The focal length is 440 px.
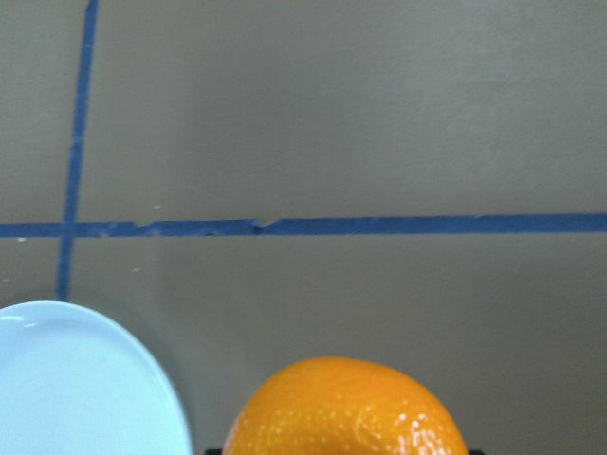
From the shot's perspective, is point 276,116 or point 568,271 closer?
point 568,271

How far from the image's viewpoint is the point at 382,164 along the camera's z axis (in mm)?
250

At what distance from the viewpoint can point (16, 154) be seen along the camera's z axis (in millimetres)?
303

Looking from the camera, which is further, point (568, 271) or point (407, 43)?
point (407, 43)

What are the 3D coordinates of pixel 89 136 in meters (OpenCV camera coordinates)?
(-0.144, -0.060, 0.293)

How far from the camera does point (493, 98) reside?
0.244m

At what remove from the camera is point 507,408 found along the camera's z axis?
0.707ft

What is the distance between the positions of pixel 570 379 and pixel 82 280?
0.912 feet

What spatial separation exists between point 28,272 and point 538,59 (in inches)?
13.16

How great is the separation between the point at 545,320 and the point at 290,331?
0.131m

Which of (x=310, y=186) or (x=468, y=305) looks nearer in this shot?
(x=468, y=305)

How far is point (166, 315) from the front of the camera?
258 millimetres

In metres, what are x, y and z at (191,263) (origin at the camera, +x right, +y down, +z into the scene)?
(-0.068, 0.022, 0.262)

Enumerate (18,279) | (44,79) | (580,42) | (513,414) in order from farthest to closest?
(44,79) > (18,279) > (580,42) > (513,414)

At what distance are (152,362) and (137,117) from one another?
15.7 centimetres

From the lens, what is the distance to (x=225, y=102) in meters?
0.277

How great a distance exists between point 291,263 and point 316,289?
0.021 m

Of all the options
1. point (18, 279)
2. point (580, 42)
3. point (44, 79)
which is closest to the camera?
point (580, 42)

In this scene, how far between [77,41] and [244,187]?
0.563 feet

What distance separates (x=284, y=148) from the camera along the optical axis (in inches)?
10.38

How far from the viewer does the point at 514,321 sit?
0.222 metres

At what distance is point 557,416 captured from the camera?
21.1 centimetres

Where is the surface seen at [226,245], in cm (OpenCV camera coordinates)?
(-4.6, 1.2, 25.9)
